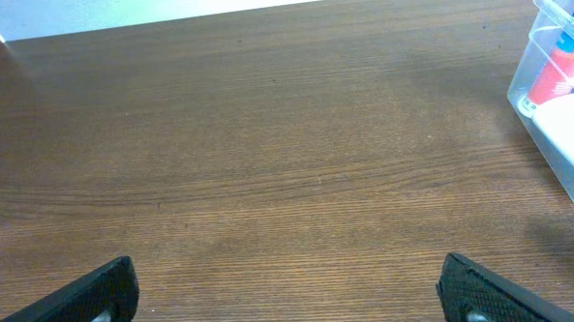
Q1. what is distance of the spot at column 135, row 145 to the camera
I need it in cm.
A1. About 34.8 cm.

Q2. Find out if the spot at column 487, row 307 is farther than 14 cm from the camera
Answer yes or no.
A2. No.

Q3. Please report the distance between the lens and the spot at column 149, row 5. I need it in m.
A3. About 0.556 m.

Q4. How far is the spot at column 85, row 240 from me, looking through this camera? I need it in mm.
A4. About 271 mm.

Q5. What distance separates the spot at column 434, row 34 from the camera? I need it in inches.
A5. About 16.9 in.

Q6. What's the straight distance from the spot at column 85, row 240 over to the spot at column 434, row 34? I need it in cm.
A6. About 47.5 cm.

